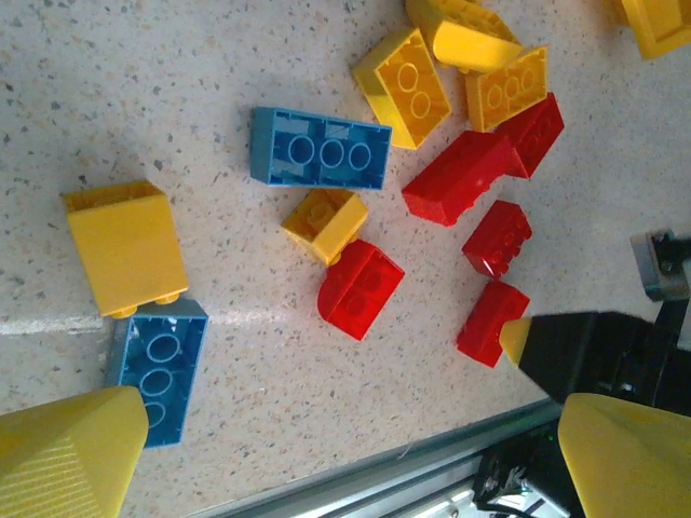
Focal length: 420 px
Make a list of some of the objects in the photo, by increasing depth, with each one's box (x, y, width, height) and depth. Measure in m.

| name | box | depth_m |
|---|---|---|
| yellow toy brick | [63, 180, 126, 138] | 0.143 |
| blue toy brick | [106, 299, 102, 149] | 0.176 |
| blue toy brick | [250, 107, 142, 83] | 0.178 |
| yellow toy brick | [282, 189, 86, 76] | 0.196 |
| yellow toy brick | [406, 0, 117, 72] | 0.199 |
| yellow toy brick | [353, 29, 98, 120] | 0.200 |
| red toy brick | [317, 240, 88, 100] | 0.228 |
| red toy brick | [403, 132, 113, 95] | 0.236 |
| yellow toy brick | [464, 46, 83, 86] | 0.244 |
| red toy brick | [494, 93, 71, 86] | 0.274 |
| red toy brick | [462, 200, 70, 78] | 0.291 |

